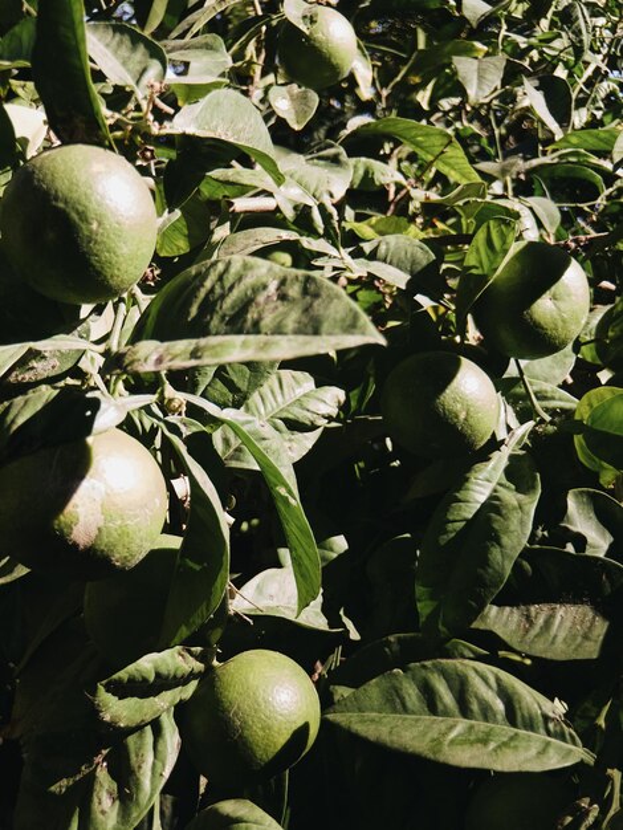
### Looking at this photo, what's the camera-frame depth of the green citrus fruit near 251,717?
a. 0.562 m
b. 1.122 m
a.

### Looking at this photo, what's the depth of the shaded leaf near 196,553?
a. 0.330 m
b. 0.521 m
b.

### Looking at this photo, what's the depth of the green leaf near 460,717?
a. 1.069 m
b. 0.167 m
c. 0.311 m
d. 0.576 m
d.

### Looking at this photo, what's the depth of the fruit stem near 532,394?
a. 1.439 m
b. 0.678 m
b.

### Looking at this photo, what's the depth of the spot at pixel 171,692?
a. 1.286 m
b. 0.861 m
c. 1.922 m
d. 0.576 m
d.

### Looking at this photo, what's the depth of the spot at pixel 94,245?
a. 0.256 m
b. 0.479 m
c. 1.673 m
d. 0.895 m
b.

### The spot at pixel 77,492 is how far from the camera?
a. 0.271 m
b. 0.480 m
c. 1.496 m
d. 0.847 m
b.

